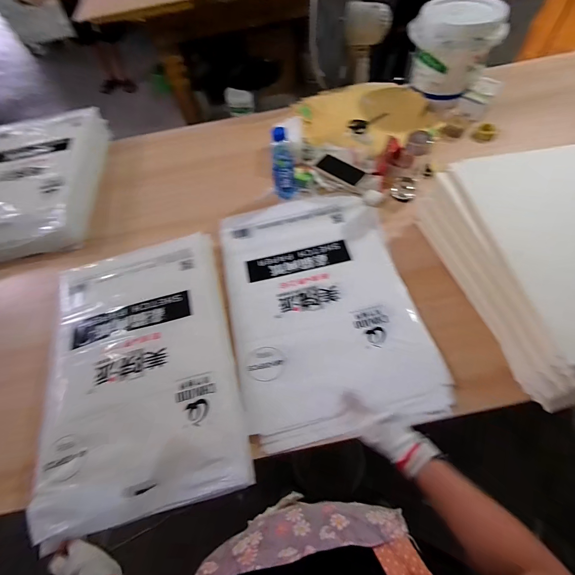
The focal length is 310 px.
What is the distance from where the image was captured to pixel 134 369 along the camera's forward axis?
0.635 meters

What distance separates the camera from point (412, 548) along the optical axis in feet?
0.854

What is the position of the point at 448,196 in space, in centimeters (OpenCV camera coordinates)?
(37.1, -21.0, 70.8)

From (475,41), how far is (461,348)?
0.952 meters

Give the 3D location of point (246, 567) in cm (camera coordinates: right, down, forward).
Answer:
(-3.8, 25.8, 28.3)

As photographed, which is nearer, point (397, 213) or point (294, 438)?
point (294, 438)

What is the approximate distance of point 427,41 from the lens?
0.970 metres

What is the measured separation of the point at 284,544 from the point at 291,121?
106.0cm

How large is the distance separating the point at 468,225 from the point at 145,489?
82.8 cm

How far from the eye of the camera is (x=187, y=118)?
2354 millimetres

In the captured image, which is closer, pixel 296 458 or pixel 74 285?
pixel 74 285

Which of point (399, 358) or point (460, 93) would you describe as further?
point (460, 93)

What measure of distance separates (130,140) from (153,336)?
2.569ft

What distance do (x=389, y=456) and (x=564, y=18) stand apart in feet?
7.394

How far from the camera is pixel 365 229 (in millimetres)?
835

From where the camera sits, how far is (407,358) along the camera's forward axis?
2.157 ft

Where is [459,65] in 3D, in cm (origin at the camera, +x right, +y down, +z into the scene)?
(55.5, -71.6, 98.8)

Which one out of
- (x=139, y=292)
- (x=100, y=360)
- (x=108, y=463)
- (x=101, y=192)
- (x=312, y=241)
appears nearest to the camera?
(x=108, y=463)

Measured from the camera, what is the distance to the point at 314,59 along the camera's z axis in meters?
1.102

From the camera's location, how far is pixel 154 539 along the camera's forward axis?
92.4 cm

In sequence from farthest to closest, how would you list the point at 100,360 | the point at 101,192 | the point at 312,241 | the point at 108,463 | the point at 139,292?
the point at 101,192 → the point at 312,241 → the point at 139,292 → the point at 100,360 → the point at 108,463

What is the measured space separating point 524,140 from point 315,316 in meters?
1.391

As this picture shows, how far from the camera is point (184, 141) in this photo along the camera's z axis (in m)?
1.096
